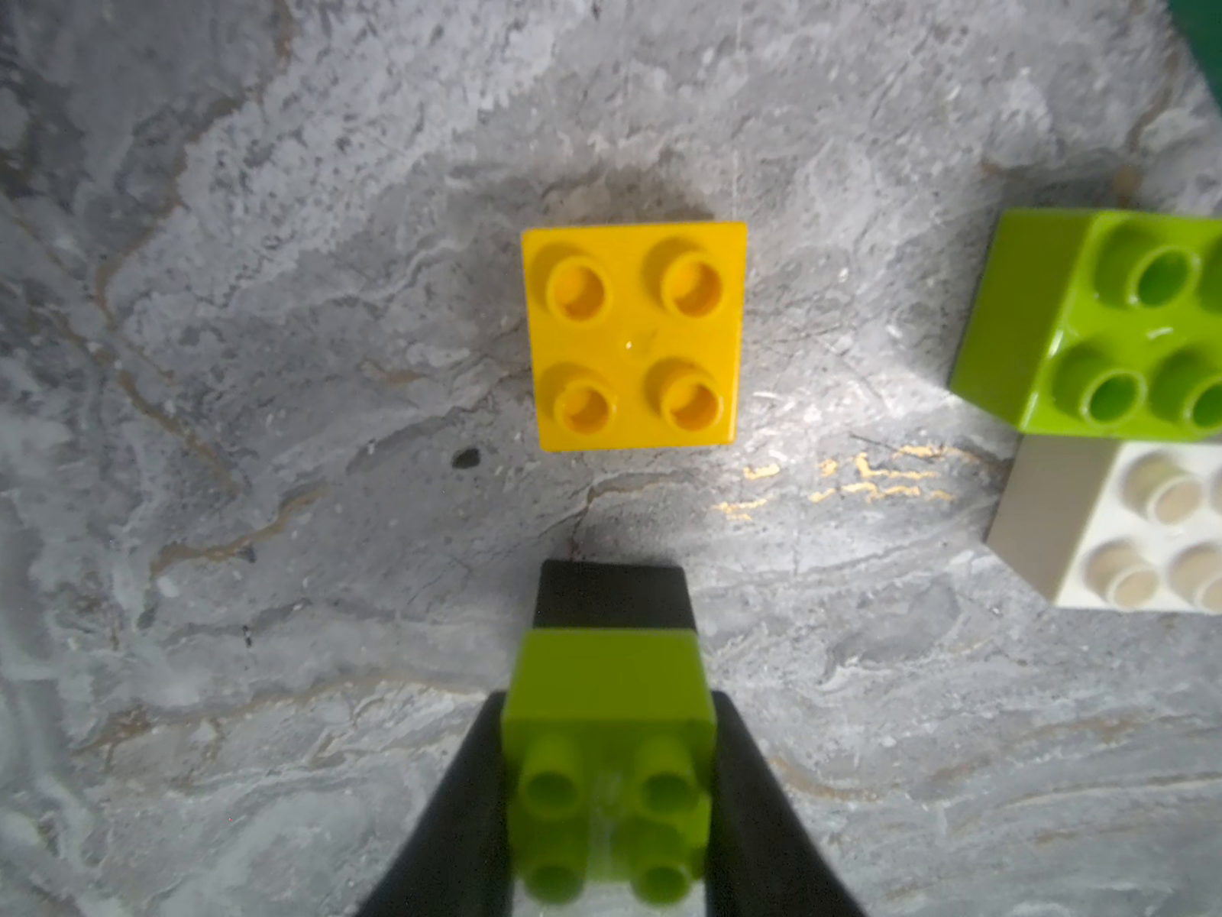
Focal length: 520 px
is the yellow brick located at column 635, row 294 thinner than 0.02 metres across No
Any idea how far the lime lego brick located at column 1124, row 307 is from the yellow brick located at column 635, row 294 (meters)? 0.070 metres
